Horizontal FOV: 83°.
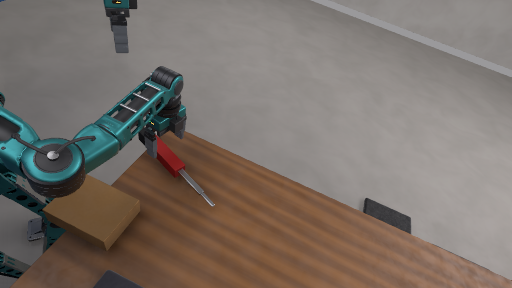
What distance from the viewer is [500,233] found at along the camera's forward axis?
2181mm

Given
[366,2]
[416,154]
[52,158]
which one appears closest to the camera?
[52,158]

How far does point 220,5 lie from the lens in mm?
3867

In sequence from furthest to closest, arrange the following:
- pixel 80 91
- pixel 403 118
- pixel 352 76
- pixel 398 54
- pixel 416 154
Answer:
1. pixel 398 54
2. pixel 352 76
3. pixel 403 118
4. pixel 416 154
5. pixel 80 91

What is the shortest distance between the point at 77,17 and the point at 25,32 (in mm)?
508

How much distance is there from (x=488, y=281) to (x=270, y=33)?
3.34 m

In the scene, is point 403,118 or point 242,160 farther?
point 403,118

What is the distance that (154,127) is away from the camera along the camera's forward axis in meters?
0.73

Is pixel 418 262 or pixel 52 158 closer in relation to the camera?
pixel 52 158

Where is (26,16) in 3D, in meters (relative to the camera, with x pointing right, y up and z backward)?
(-2.132, 1.184, -2.714)

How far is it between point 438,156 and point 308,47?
6.230 feet

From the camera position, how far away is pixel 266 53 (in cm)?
325.8

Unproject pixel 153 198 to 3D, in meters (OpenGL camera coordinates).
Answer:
(-0.272, -0.144, -0.774)

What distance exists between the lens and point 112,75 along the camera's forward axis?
2418 millimetres

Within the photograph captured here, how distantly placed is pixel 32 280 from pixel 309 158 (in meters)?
1.90

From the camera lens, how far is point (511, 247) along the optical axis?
2.11m

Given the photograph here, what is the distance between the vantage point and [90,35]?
2.74 metres

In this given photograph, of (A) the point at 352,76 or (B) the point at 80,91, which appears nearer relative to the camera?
(B) the point at 80,91

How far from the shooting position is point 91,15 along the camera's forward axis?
9.776 feet

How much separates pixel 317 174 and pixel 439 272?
4.477 feet

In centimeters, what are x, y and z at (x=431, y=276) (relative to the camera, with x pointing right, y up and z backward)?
(48.1, -36.4, -80.2)

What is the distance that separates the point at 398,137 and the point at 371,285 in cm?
227.6

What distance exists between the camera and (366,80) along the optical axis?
335.2 centimetres
